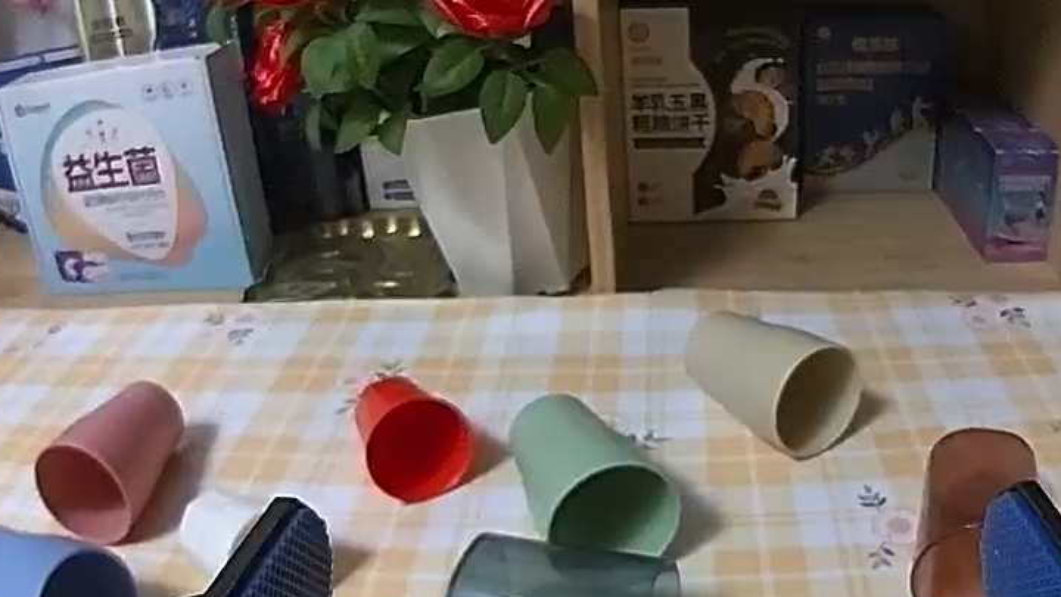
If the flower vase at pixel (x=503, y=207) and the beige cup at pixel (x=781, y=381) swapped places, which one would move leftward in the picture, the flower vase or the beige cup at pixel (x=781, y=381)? The beige cup
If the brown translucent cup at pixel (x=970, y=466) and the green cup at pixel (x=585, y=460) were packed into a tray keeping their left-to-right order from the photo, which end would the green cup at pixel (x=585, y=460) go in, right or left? Left
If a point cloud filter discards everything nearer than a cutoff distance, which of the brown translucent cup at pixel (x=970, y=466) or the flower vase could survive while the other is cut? The flower vase
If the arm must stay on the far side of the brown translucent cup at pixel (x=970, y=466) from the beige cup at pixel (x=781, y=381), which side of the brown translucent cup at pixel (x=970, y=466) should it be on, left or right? Right
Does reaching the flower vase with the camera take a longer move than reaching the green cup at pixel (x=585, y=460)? Yes
